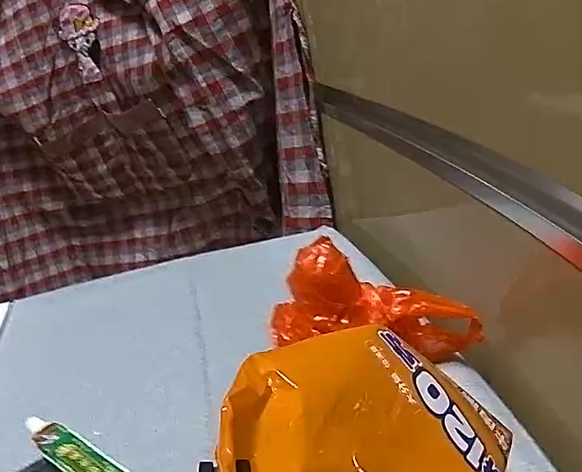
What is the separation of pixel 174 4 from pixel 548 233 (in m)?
0.575

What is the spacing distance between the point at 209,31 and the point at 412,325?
505mm

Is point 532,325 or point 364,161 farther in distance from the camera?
point 364,161

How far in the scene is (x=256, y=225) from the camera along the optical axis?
831 millimetres

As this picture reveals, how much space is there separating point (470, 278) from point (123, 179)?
731 mm

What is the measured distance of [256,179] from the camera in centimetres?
76.0

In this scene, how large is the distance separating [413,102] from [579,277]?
0.685 ft

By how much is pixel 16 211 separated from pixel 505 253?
0.920 m

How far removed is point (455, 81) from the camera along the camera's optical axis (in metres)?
0.343

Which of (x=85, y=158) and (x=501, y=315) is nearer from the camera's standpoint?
(x=501, y=315)

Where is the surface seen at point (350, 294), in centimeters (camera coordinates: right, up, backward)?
(3.6, -3.5, -32.0)

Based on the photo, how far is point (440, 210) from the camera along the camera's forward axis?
406 mm

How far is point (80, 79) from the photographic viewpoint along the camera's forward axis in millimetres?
885

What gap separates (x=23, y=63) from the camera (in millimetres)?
857

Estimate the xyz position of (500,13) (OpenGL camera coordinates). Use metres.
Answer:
(0.122, 0.134, -0.273)

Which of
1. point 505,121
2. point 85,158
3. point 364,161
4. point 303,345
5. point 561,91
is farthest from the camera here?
point 85,158

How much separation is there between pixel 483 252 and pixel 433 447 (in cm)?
20.7

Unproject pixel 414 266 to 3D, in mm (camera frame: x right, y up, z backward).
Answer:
(111, -24, -470)

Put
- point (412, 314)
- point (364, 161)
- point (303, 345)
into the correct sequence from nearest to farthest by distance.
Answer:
1. point (303, 345)
2. point (412, 314)
3. point (364, 161)

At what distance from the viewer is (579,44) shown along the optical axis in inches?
8.61

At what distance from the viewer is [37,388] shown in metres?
0.369

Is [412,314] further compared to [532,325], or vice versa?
[412,314]

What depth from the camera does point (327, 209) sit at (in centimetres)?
69.2
